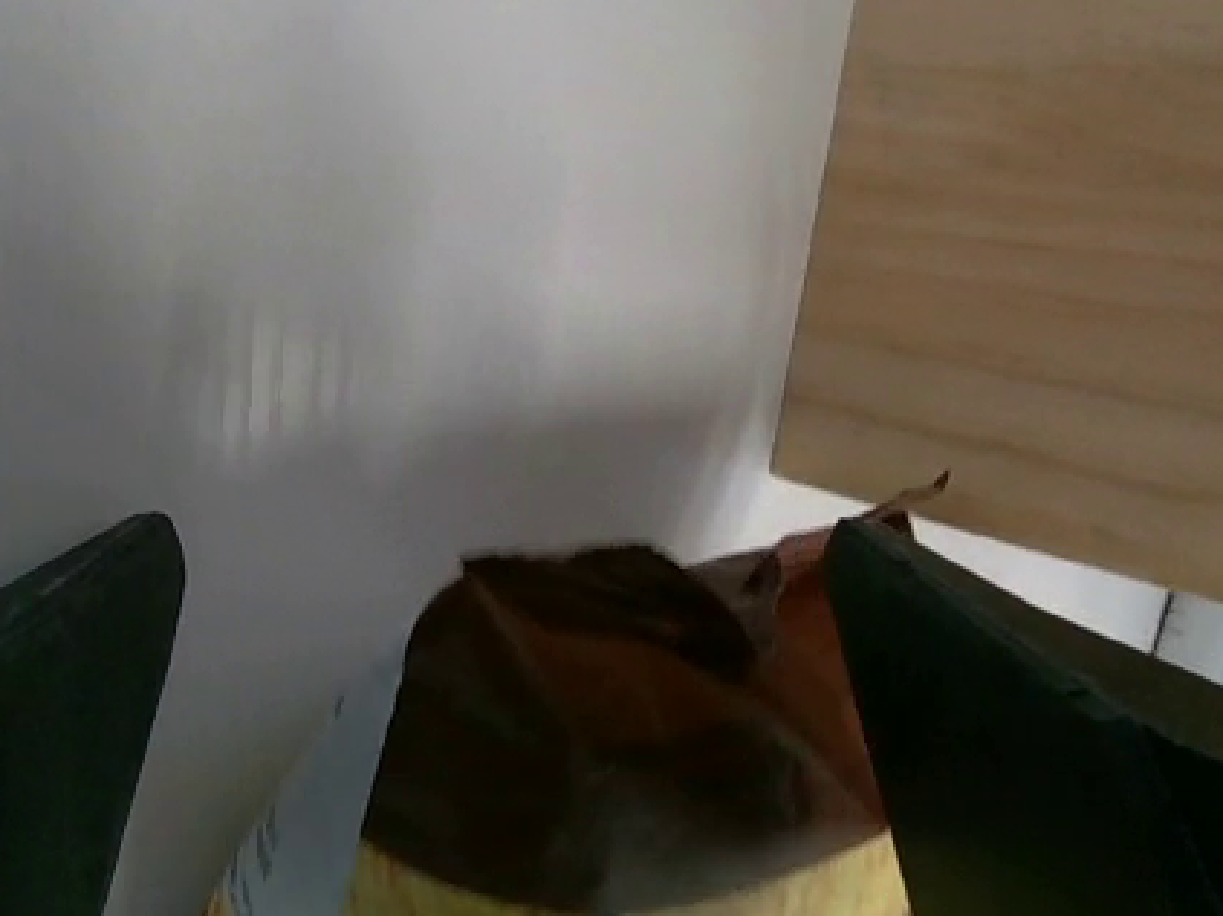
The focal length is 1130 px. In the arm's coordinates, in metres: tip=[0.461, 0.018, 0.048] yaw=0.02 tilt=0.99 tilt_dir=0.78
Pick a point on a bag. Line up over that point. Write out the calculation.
Bag: at (579, 845)
Going straight down, the gripper lands at: (333, 478)
Offset right in the image ≈ -0.025 m, after correcting for the viewing angle (in raw pixels, the point is right of the landing spot)
Offset up in the image ≈ -0.015 m
Image right, in the arm's axes = (cos(yaw), sin(yaw)) = (cos(0.02), sin(0.02)) = (1.000, 0.020)
Image up, in the arm's axes = (-sin(yaw), cos(yaw)) = (-0.020, 1.000)
Move = offset right · image right + offset up · image up = -0.025 · (1.000, 0.020) + (-0.015) · (-0.020, 1.000) = (-0.025, -0.015) m
Target = tip + move = (0.461, 0.018) + (-0.025, -0.015) = (0.436, 0.003) m
Distance to move = √((-0.025)² + (-0.015)²) = 0.029 m
Lined up to begin with (within 0.02 m)? 0.029 ≥ 0.02, so no
